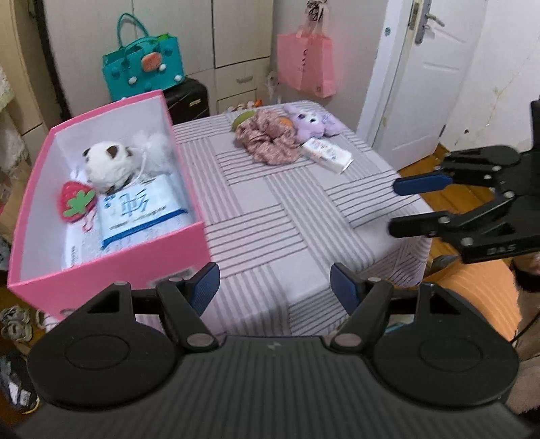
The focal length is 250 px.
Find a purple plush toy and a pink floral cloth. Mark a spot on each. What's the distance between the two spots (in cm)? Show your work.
Purple plush toy: pixel (310, 124), depth ≈ 43.0 cm
Pink floral cloth: pixel (269, 139), depth ≈ 40.3 cm
Gap across the image ≈ 8.2 cm
Depth gap = 43.0 - 40.3 = 2.7 cm
Straight-line distance = sqrt(gap across the image^2 + depth gap^2) = sqrt(8.2^2 + 2.7^2) = 8.6 cm
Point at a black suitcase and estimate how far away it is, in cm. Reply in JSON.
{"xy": [186, 98], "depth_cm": 86.8}
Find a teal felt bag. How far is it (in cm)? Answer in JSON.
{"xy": [149, 64], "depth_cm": 69.0}
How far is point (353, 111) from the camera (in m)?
0.962
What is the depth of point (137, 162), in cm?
33.6
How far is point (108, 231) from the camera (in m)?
0.272
